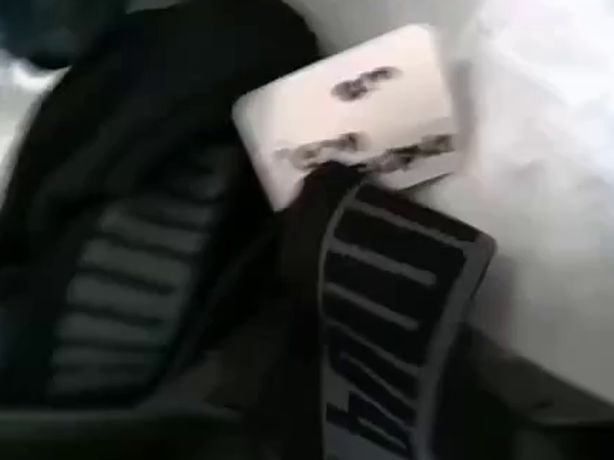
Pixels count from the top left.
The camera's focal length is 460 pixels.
between the surface at x=419, y=4 and the surface at x=563, y=395 which is further from camera
Answer:
the surface at x=419, y=4
Tell me how far it is between the surface at x=432, y=432 and the surface at x=342, y=436. Give it in millimetres.
Answer:
21 mm
camera to the surface at x=165, y=259 distance pls
Give it in millimetres.
Answer:
122 mm
Please compute the straight-line distance between the surface at x=419, y=4 and the surface at x=563, y=395. Give it in millimetres.
Answer:
102 mm
Has the surface at x=373, y=318 got more than 60 mm of space between it and the camera? Reply YES or NO.
Answer:
YES
Let me know the depth of the surface at x=274, y=440. Give it in millimetres.
Answer:
78 mm
